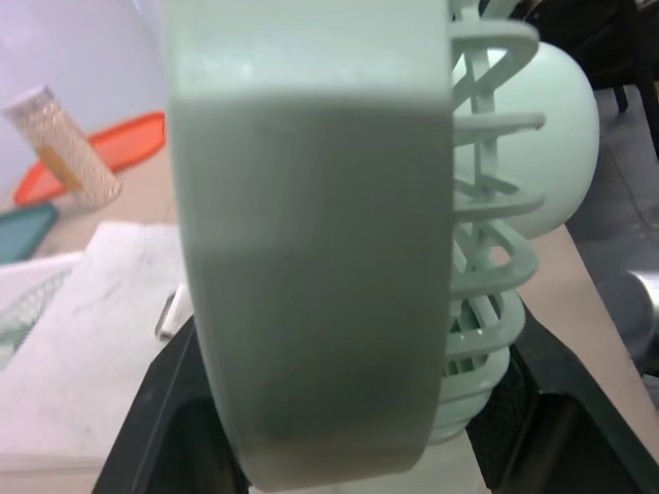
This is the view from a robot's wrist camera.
distance from the surface at (413, 435) to the surface at (78, 155)?
0.624 m
In this picture, how far from the camera is the surface at (125, 284)?
0.267 m
Of the surface at (283, 444) and the surface at (78, 155), which is a longer way from the camera?
the surface at (78, 155)
does the surface at (413, 435) exceed 0.03 m in distance from the camera
yes
The surface at (92, 309) — depth?
0.255 m
Is it the case that the surface at (73, 404) lies farther from the camera than the surface at (214, 411)?
yes
